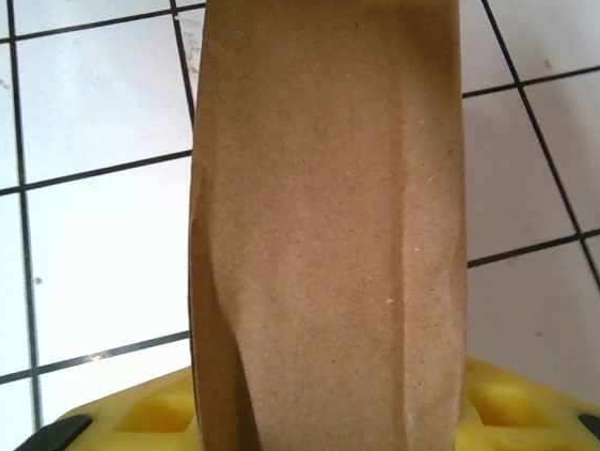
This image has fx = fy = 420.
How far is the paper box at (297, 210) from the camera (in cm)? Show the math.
Physical size ≈ 4.5 cm
Edge pixels: (190, 210), (464, 210)
Apparent size = 464 − 190 = 274 px
Depth = focal length × physical size ÷ apparent size = 420 × 4.5 ÷ 274 = 6.9 cm
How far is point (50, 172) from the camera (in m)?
0.24
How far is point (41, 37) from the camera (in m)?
0.26
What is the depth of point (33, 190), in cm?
23.5
